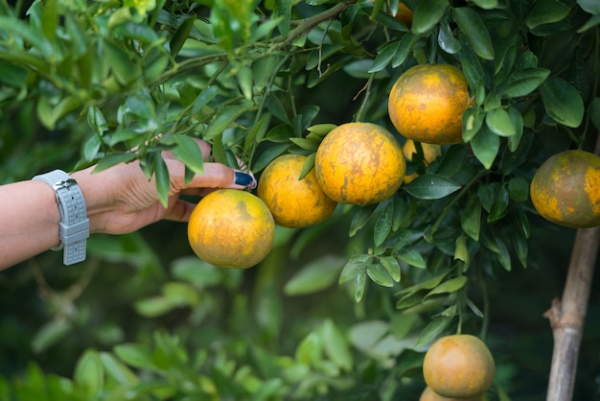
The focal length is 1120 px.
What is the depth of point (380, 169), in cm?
77.4
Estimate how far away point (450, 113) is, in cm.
75.7
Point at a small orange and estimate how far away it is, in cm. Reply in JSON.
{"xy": [231, 229], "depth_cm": 79.0}
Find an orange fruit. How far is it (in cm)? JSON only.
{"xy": [359, 164], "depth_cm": 77.0}
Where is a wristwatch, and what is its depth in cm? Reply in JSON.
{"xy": [69, 215], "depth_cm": 88.7}
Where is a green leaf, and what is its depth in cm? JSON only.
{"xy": [431, 187], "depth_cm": 81.2}
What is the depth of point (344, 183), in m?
0.773
